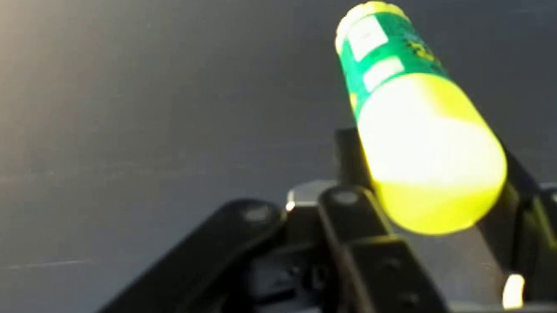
How far is the spot at (388, 257) from where the picture was taken? (Unit: centimetres) Just the number. Answer: 10.0
At what distance from the camera does the glue stick seen at (420, 117) appear? (Unit: centimetres) Just the number. Answer: 13.3
depth of the spot at (143, 155)
(Unit: centimetres) Just the number. Answer: 34.2
I want to know how far the spot at (468, 136) is from the camera. (Unit: centimetres) Just the number. Answer: 13.2
What is the distance between the camera and the spot at (531, 121)? (Unit: centimetres) Just the number. Answer: 33.0
